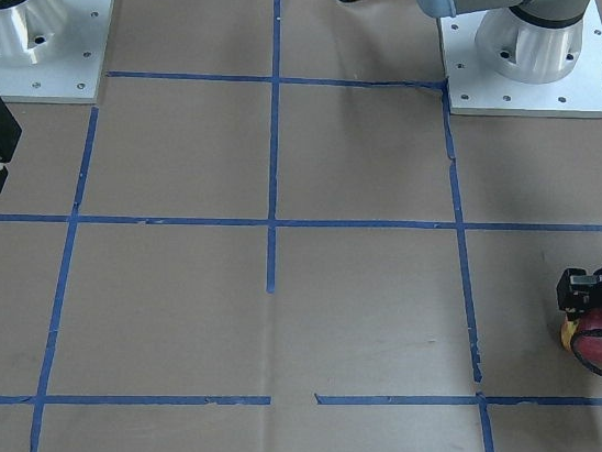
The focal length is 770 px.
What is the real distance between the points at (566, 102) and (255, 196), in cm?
46.3
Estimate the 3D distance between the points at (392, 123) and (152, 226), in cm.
35.9
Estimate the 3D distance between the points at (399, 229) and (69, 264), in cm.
41.1
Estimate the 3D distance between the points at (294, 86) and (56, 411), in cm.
55.2
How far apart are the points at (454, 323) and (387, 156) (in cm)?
26.2
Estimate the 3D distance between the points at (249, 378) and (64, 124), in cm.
45.2
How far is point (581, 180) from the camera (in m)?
1.032
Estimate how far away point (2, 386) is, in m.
0.844
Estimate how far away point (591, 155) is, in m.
1.050
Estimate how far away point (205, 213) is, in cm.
97.6
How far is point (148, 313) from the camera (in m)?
0.902
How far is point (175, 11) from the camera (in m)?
1.155
